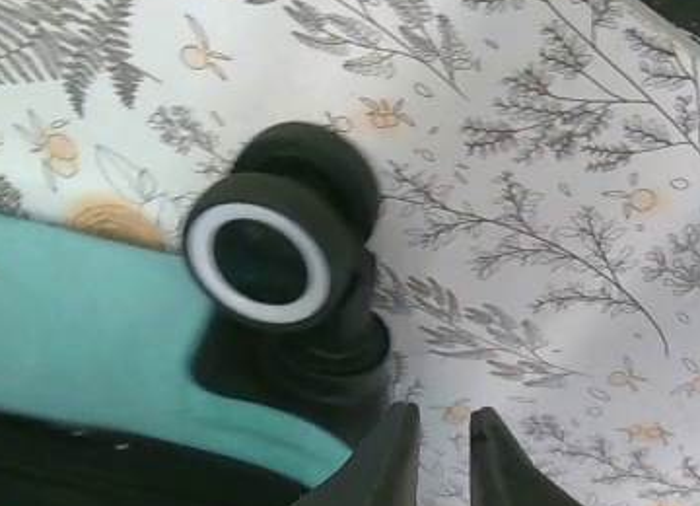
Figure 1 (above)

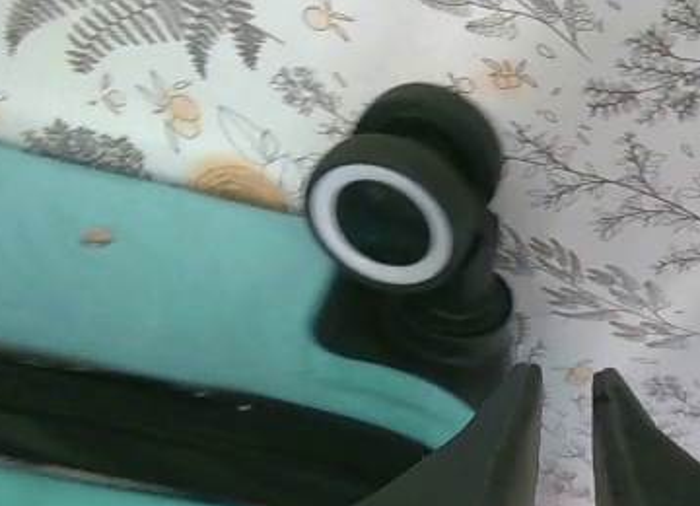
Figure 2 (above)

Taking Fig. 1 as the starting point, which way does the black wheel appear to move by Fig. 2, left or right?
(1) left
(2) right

2

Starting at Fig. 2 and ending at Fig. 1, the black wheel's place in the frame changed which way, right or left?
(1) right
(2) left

2

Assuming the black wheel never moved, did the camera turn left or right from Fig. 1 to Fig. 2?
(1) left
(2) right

1

